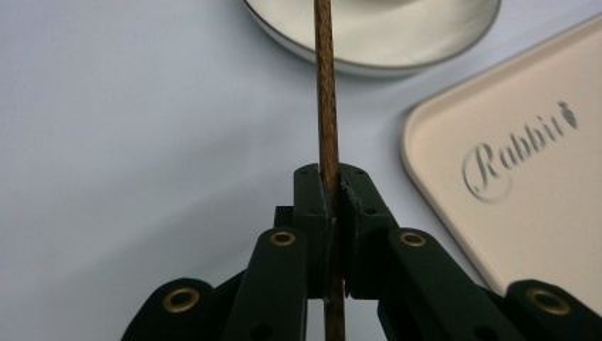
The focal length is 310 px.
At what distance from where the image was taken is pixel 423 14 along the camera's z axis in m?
0.219

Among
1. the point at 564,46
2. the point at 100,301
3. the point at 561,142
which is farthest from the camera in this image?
the point at 564,46

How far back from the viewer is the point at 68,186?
0.532 feet

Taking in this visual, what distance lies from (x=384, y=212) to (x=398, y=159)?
0.379 ft

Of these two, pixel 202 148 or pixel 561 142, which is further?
pixel 561 142

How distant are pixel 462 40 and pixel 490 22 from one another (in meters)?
0.019

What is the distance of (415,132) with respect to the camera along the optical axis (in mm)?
187

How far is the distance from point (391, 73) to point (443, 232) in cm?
9.3

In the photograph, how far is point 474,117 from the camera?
0.647 feet

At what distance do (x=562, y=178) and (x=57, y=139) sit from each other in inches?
11.68

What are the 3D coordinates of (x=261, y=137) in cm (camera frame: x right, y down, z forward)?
(-2.3, -2.0, 18.2)

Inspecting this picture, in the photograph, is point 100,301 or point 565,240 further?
point 565,240

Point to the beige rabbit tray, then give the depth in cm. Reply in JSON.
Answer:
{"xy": [540, 198], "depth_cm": 18.0}

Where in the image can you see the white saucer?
(369,64)

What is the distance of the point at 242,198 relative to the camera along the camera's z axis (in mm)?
168

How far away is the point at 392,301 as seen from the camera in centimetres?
6.8

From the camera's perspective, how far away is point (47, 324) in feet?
0.456

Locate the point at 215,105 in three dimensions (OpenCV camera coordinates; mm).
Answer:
(-52, -39, 187)

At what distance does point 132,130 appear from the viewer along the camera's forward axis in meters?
0.177

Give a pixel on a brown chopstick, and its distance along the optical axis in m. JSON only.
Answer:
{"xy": [325, 85], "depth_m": 0.095}
